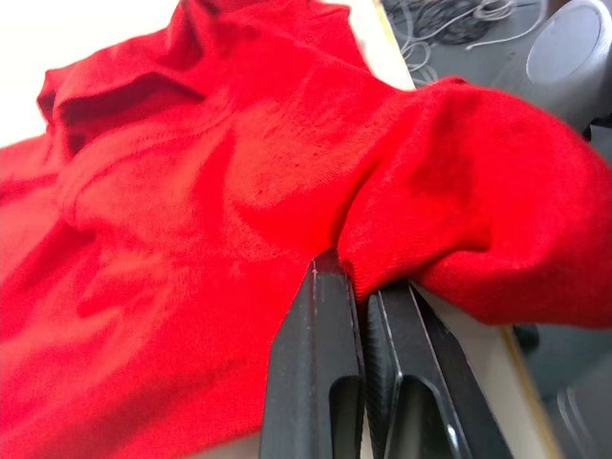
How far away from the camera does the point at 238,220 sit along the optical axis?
111 millimetres

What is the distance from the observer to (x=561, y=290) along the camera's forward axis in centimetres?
6.3

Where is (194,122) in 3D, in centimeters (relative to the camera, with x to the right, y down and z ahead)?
(-4.4, -4.2, 15.0)

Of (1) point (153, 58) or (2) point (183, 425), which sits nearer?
(2) point (183, 425)

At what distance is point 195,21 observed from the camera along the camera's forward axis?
0.157m

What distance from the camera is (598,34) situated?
265 mm

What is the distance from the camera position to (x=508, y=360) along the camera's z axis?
9.6 cm

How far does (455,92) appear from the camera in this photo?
8.0cm

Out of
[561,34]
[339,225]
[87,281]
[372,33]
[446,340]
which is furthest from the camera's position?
[561,34]

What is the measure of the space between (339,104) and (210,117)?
61 mm

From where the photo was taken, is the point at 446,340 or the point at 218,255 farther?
the point at 218,255

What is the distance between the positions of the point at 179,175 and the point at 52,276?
0.063 m

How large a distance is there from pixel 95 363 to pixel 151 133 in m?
0.088

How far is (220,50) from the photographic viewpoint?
0.157m

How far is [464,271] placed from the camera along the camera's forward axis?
0.225ft

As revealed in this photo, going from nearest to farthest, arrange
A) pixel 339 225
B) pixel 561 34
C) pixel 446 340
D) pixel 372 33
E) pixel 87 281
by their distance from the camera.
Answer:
pixel 446 340, pixel 339 225, pixel 87 281, pixel 372 33, pixel 561 34

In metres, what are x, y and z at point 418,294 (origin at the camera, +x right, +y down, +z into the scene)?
(0.021, 0.012, 0.069)

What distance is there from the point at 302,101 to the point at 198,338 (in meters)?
0.080

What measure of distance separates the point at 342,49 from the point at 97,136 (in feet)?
0.349

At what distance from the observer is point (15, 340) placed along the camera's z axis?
12.9 cm

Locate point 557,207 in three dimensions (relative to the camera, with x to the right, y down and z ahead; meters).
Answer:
(0.043, -0.004, 0.064)

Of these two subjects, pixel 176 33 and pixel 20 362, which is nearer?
pixel 20 362

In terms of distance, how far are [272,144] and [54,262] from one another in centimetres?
9.4
